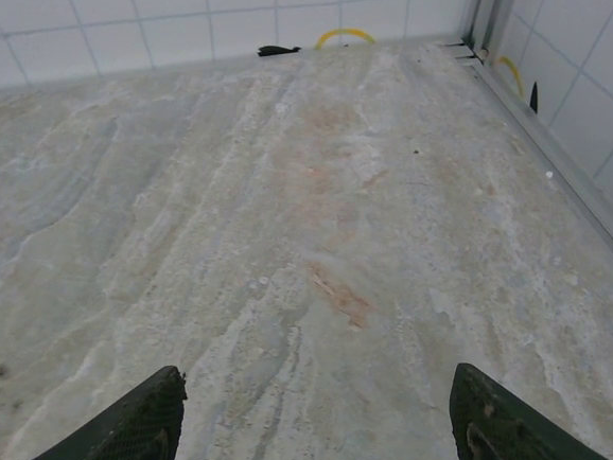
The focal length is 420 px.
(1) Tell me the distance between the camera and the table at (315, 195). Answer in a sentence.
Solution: The table at (315, 195) sits 0.312 meters from the camera.
